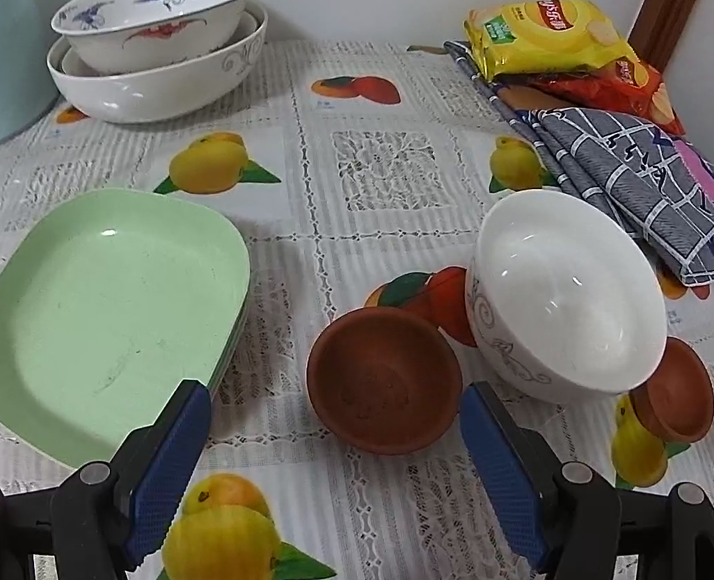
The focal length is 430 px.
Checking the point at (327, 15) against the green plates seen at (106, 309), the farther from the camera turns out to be the point at (327, 15).
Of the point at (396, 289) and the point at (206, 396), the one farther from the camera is the point at (396, 289).
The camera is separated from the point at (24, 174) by 256 millimetres.
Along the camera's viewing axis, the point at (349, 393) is 202 millimetres out.
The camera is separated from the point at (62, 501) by 59 millimetres.
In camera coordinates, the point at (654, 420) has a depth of 198 millimetres.
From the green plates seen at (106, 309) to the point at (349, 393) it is 133 millimetres.
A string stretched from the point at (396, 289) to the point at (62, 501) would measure 206 millimetres.
